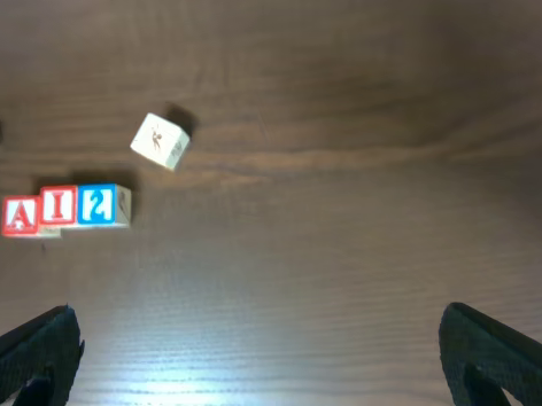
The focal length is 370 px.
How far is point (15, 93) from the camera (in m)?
0.33
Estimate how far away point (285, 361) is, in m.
0.28
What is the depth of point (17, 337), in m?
0.08
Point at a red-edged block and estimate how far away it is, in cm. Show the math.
Pixel: (59, 198)
Endpoints: (59, 186), (59, 226)
Apparent size = 226 - 186 = 40 px
Actual size: about 3.1 cm
Depth = focal length * actual size / apparent size = 370 * 3.1 / 40 = 28.7 cm
